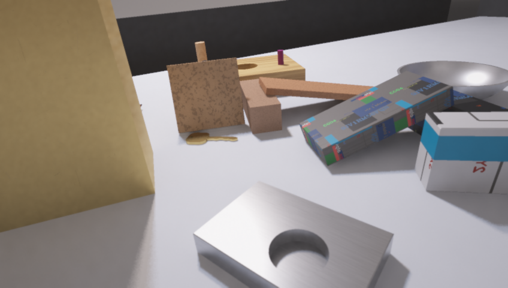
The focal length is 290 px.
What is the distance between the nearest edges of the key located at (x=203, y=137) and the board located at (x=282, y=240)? 100 mm
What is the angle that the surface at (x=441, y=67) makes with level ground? 62°
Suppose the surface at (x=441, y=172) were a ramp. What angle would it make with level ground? 90°
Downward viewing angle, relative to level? 28°
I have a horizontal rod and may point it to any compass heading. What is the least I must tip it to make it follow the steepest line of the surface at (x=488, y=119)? 0°
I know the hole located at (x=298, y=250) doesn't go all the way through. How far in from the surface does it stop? 10 mm
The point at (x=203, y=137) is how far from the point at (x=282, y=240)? 175 mm
